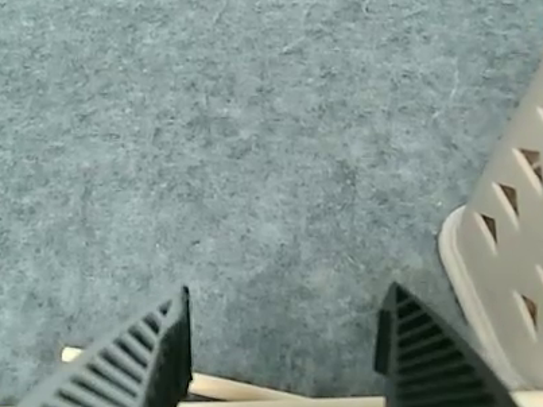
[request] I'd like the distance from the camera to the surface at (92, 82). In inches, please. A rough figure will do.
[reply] Roughly 8 inches.
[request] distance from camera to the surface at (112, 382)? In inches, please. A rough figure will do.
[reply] Roughly 4 inches.
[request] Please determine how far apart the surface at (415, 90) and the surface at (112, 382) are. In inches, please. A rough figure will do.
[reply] Roughly 6 inches.
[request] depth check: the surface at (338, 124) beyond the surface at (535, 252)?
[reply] Yes.
